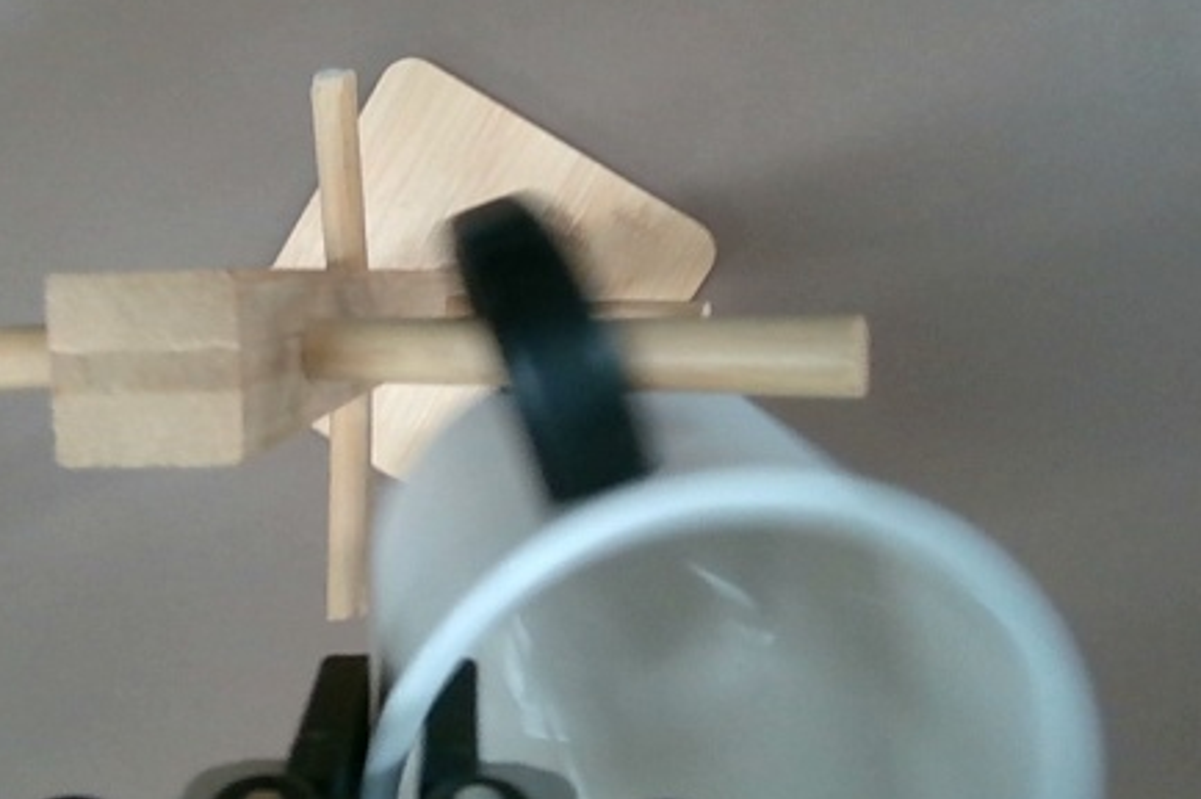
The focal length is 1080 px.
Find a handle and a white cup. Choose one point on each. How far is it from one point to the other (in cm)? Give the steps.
Handle: at (560, 360), depth ≈ 13.0 cm
White cup: at (759, 637), depth ≈ 20.6 cm
Gap in the image plane ≈ 7.1 cm
Depth gap = 20.6 - 13.0 = 7.6 cm
Distance = √(gap in the image plane² + depth gap²) = √(7.1² + 7.6²) = 10.4 cm
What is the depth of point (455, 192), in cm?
45.9
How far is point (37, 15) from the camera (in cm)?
48.6
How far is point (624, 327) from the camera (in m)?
0.137
